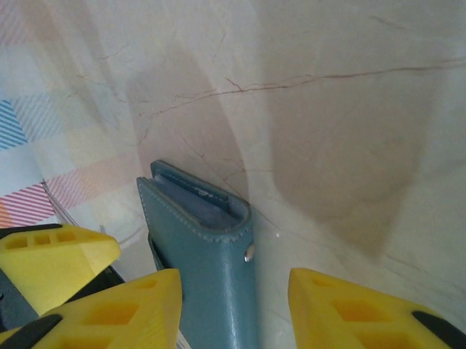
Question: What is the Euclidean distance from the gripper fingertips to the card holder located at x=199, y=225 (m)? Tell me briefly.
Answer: 0.024 meters from the fingertips.

